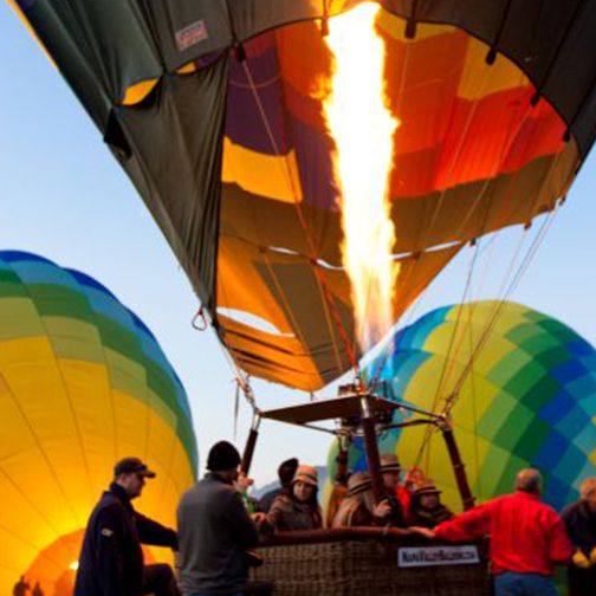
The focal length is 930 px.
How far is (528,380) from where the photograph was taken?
17.0 m

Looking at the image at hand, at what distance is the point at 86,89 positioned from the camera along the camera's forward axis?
21.2 ft

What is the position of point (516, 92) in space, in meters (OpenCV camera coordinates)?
(1.77, -1.67, 7.38)

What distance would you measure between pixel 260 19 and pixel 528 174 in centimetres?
349

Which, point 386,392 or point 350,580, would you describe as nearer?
point 350,580

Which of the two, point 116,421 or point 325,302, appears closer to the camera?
point 325,302

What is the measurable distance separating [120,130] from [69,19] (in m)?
0.88

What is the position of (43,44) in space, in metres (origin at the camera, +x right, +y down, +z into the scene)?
(-1.89, -1.89, 6.98)

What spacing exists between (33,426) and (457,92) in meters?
8.90

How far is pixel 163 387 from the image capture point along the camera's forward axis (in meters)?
16.3

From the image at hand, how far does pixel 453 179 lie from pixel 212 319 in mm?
3200

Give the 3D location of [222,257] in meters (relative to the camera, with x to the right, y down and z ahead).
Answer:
(-0.66, -0.37, 8.37)

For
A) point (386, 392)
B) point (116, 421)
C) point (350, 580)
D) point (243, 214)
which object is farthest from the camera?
point (116, 421)

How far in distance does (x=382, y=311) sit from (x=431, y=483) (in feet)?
8.05

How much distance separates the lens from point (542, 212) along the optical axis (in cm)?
836

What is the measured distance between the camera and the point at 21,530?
544 inches

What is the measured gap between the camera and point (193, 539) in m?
4.30

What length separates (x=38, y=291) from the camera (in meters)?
15.1

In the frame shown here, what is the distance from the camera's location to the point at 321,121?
25.1ft

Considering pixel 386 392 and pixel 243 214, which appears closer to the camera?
pixel 386 392

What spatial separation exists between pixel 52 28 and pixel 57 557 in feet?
30.7

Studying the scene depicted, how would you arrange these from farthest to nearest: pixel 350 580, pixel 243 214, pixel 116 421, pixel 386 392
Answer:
pixel 116 421
pixel 243 214
pixel 386 392
pixel 350 580

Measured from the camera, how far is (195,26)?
5.62 metres
